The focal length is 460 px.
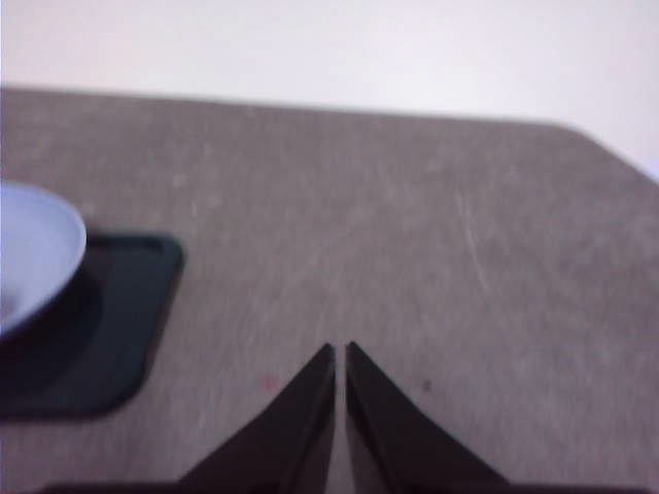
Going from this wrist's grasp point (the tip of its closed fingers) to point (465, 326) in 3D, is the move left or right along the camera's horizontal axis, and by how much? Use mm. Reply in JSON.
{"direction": "right", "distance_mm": 86}

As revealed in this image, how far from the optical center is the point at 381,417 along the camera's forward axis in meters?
0.082

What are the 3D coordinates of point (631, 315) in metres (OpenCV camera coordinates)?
(0.218, 0.052, 0.346)

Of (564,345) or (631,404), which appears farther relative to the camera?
(564,345)

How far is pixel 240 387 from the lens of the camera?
0.838 feet

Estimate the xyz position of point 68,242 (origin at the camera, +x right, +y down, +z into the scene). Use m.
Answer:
(-0.177, -0.002, 0.307)

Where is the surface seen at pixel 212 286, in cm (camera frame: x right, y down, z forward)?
(-8.7, 2.9, 32.4)

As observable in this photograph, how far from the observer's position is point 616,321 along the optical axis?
338 millimetres

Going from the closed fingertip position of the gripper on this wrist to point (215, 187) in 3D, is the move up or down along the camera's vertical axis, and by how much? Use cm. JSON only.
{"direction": "up", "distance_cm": 8.5}

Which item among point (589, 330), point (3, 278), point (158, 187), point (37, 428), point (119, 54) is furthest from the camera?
point (119, 54)

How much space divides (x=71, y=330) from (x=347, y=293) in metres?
0.174

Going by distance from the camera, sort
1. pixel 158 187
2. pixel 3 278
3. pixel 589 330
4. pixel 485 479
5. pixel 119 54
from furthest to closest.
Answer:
pixel 119 54 > pixel 158 187 > pixel 589 330 > pixel 3 278 > pixel 485 479

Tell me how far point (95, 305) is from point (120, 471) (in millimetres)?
119

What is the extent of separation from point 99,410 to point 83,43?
22.23 inches

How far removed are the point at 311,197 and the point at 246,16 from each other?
324 mm

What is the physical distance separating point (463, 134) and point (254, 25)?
322 millimetres

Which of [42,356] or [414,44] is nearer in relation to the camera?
[42,356]

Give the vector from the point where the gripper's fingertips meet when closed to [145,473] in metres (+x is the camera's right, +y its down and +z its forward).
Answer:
(-0.088, 0.074, 0.088)

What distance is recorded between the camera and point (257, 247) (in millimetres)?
370

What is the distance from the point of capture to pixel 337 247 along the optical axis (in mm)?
382

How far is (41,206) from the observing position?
0.331 metres

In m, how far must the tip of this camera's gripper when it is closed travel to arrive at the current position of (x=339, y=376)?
0.154

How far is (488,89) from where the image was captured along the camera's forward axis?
705 millimetres

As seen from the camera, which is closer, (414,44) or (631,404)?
(631,404)

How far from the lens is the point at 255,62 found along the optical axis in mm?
653

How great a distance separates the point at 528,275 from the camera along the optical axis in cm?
37.7

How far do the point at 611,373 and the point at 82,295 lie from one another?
13.39 inches
